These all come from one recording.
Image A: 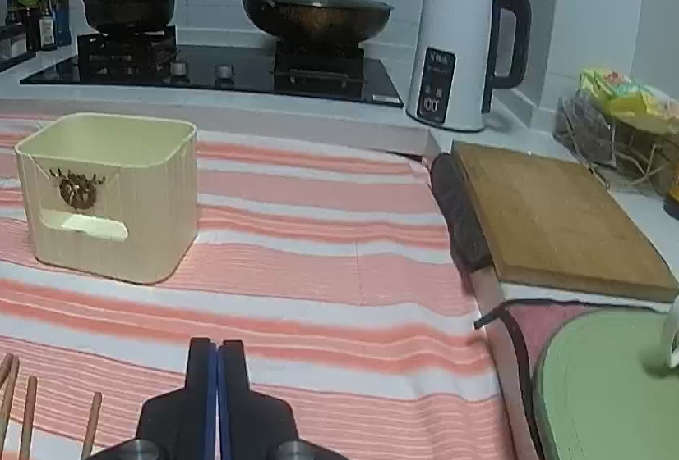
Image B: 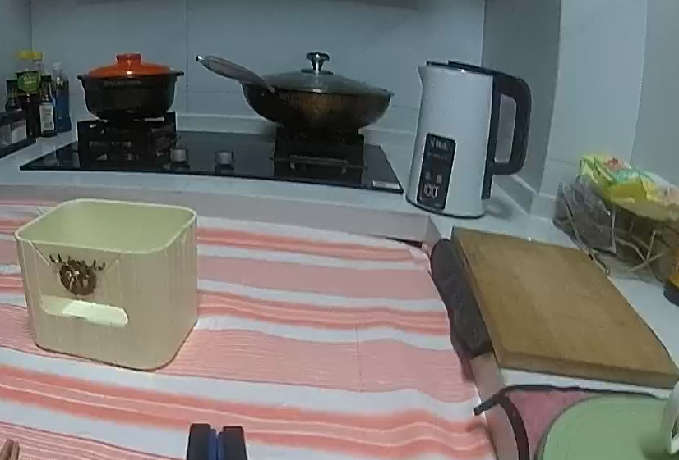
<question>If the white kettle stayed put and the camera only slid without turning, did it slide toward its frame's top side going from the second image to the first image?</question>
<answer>no</answer>
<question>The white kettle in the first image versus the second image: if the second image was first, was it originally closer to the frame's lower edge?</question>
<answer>yes</answer>
